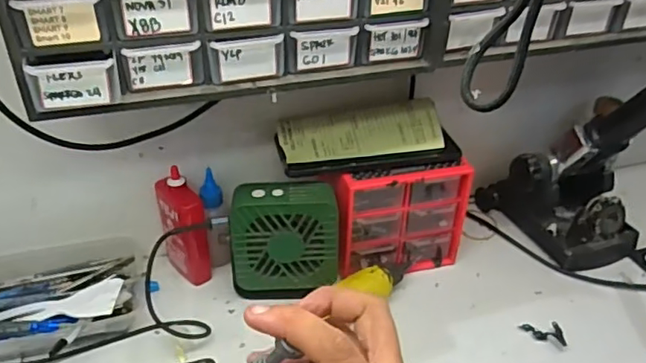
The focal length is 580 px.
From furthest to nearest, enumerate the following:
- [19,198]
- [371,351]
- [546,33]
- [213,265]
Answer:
1. [213,265]
2. [19,198]
3. [546,33]
4. [371,351]

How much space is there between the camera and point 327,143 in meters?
0.54

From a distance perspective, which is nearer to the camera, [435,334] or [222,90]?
[222,90]

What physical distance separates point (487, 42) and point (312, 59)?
0.18m

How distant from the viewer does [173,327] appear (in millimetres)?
511

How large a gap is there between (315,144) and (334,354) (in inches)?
11.18

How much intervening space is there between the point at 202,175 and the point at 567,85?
0.44 meters

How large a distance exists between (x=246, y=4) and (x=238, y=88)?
0.186ft

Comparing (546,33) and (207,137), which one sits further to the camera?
(207,137)

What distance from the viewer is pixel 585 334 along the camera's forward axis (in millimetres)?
525

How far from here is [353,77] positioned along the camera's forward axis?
1.413 ft

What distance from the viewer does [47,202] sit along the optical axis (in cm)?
53.2

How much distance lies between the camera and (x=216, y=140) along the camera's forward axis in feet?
1.82

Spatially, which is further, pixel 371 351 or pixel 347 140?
pixel 347 140

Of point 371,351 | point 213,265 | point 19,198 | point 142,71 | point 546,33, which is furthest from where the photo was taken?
point 213,265

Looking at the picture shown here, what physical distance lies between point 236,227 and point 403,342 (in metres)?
0.18

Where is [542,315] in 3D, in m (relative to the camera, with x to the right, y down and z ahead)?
(0.208, 0.126, 0.544)

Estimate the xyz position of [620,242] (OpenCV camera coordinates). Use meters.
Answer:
(0.315, 0.064, 0.609)

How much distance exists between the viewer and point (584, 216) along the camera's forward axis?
60.8cm

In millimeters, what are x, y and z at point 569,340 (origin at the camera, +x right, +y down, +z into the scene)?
(223, 143, 519)

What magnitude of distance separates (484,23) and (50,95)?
0.31 meters

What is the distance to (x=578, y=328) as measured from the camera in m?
0.53

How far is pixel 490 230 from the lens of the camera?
65.3cm
